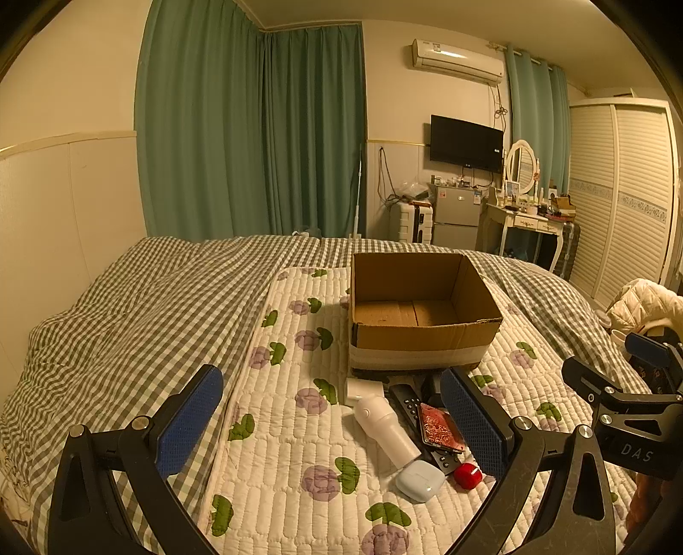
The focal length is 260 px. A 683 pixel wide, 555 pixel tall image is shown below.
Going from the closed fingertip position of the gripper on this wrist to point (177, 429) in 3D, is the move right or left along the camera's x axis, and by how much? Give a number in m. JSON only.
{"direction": "left", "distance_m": 0.050}

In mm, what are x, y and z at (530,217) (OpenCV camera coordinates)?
(1659, -619, 1661)

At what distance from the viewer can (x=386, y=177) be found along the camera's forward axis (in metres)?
2.133

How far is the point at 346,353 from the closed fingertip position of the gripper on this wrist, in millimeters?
288

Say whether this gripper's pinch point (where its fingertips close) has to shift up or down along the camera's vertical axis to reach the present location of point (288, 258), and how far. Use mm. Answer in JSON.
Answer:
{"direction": "up", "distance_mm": 121}

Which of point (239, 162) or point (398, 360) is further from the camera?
point (239, 162)

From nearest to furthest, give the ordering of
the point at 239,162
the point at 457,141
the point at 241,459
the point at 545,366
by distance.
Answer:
the point at 241,459 < the point at 545,366 < the point at 239,162 < the point at 457,141

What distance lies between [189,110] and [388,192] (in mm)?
1733

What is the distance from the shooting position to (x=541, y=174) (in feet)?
5.758

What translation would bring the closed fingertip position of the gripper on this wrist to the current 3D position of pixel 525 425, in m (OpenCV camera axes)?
(0.062, 0.008, -0.072)

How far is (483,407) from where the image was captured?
0.237 ft

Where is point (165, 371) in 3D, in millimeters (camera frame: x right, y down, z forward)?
(-208, 99, 270)

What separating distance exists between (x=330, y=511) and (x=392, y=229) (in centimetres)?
212.6

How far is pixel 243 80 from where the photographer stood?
1447 millimetres

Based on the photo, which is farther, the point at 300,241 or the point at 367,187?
the point at 367,187

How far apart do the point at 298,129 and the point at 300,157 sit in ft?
0.901

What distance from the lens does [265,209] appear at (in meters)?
2.303

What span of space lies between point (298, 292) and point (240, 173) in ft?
5.169

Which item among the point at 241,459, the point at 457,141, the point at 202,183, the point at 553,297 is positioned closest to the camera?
the point at 241,459

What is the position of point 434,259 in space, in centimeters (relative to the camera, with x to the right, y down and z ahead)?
(18.9, -5.9, 45.7)

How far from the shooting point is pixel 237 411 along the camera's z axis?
0.292 metres

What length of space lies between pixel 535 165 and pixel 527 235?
719 millimetres

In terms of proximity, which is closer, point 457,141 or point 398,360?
point 398,360

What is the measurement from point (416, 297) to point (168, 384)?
45.5 cm

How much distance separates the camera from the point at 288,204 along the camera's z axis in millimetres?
2365

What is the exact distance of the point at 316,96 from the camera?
6.227 ft

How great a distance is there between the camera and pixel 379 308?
0.502 meters
